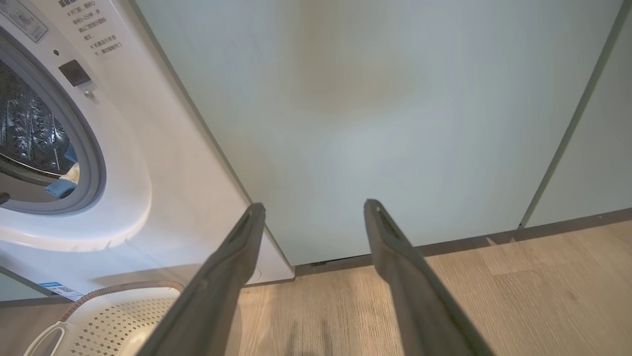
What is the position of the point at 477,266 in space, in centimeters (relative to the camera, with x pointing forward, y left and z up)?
(47.2, -32.1, -17.5)

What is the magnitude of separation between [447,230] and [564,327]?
0.24 metres

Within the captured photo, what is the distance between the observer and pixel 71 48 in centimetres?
21.9

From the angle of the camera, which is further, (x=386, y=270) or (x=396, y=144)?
(x=396, y=144)

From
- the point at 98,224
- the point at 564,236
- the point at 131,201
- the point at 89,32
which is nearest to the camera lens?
the point at 89,32

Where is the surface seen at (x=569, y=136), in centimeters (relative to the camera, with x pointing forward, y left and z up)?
(28.9, -31.9, 5.3)

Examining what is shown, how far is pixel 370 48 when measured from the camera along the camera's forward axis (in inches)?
8.54

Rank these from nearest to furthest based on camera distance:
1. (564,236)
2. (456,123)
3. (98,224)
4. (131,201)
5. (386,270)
(386,270) → (456,123) → (131,201) → (98,224) → (564,236)

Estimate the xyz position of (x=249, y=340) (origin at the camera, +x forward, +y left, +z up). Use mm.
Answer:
(468, 133, -320)

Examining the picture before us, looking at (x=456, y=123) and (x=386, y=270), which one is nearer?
(x=386, y=270)

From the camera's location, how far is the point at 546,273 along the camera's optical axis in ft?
1.42

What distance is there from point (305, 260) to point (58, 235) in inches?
18.09

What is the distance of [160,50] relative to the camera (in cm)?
21.1

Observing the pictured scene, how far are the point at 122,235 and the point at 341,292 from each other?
0.42 metres

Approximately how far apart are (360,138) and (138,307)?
1.845 ft

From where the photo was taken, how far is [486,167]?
32.0cm

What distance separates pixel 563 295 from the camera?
40.0 cm

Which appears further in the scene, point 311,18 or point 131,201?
point 131,201

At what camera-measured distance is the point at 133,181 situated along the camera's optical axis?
335mm

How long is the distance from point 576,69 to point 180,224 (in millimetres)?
535

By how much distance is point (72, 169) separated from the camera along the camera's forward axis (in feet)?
1.39

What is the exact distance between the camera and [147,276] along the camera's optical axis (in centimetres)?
48.7

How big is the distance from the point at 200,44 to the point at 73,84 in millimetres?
161
